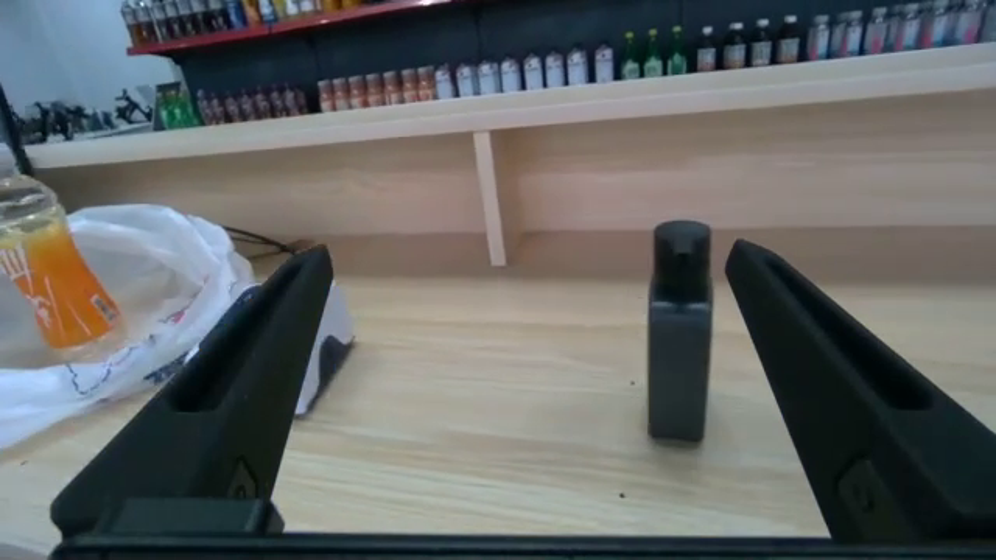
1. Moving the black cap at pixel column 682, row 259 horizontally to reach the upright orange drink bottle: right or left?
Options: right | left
left
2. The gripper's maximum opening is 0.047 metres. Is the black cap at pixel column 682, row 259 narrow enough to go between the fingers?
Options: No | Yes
Yes
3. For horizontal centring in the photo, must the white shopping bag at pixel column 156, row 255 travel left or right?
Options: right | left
right
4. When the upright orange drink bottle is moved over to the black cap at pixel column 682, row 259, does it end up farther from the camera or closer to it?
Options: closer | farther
closer
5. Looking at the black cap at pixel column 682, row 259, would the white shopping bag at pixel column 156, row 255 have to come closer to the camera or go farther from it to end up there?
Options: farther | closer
closer
